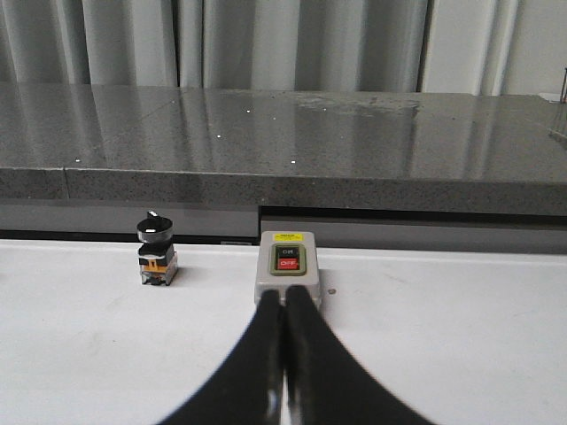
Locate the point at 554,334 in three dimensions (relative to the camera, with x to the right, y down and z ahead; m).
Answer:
(0.247, 0.120, 0.398)

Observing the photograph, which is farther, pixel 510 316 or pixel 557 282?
pixel 557 282

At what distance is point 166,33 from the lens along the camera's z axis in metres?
1.042

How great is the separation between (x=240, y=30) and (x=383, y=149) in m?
0.639

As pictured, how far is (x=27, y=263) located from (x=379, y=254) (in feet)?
1.330

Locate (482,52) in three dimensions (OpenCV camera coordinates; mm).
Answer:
(466, -346, 1017)

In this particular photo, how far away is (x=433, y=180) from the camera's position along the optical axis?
48.9cm

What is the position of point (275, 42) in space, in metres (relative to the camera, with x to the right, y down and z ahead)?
(-0.014, -0.394, 1.084)

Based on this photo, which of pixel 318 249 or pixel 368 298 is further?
pixel 318 249

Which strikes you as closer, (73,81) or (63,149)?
(63,149)

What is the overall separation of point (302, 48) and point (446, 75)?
14.03 inches

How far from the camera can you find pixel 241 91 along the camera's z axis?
40.89 inches

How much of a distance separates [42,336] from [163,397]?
0.136 meters

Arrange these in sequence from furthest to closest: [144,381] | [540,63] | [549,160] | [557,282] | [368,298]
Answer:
[540,63] > [549,160] > [557,282] > [368,298] > [144,381]

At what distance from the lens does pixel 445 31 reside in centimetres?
102.3

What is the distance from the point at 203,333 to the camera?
39.2cm

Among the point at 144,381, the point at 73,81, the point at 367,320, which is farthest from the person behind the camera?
the point at 73,81

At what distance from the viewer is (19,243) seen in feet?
1.760

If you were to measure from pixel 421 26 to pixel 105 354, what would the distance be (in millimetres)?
979

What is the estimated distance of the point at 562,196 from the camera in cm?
48.9

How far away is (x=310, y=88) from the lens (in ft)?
3.712

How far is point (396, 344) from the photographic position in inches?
15.06

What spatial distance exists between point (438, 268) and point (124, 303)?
339 mm
